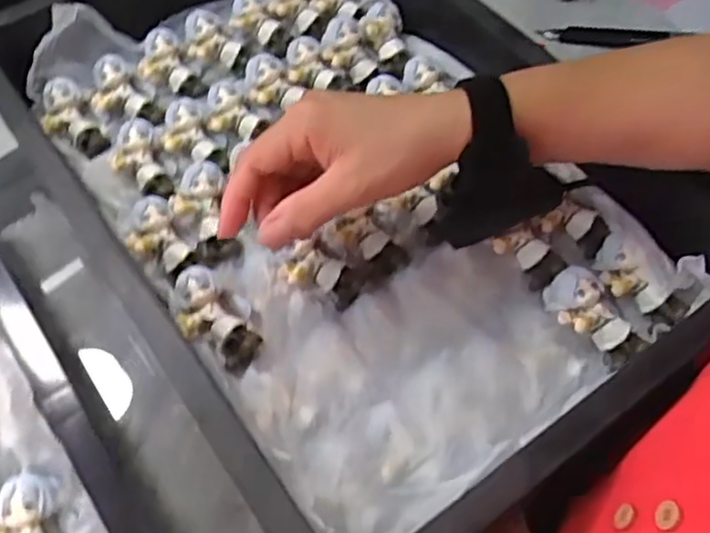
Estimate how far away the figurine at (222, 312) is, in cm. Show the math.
Edge pixels: (174, 282), (256, 356)
Actual size ≈ 6.5 cm
Size in the image = sqrt((256 - 174)^2 + (356 - 282)^2) = 110 px
Focal length ≈ 710 px
Distance from the camera = focal length * actual size / size in the image = 710 * 6.5 / 110 = 42.0 cm
